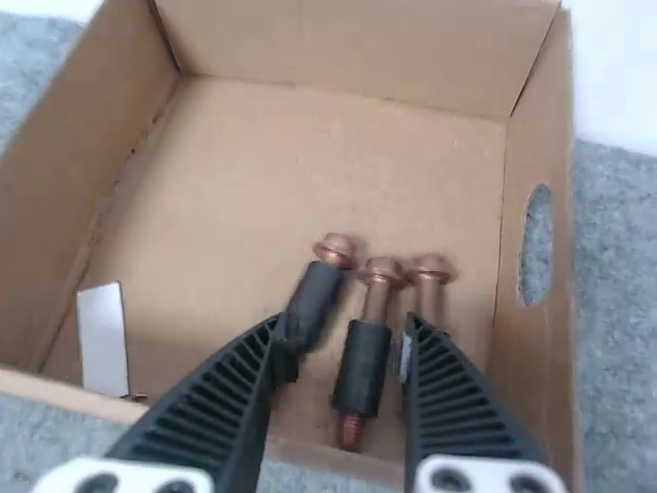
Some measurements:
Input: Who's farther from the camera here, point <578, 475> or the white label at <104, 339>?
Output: the white label at <104, 339>
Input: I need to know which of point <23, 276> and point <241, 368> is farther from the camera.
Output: point <23, 276>
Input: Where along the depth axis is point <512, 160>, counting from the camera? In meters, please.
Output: 0.220 meters
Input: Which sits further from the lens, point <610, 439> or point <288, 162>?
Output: point <288, 162>
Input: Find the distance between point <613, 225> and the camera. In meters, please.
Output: 0.218 meters
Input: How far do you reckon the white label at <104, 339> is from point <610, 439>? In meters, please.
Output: 0.205 meters
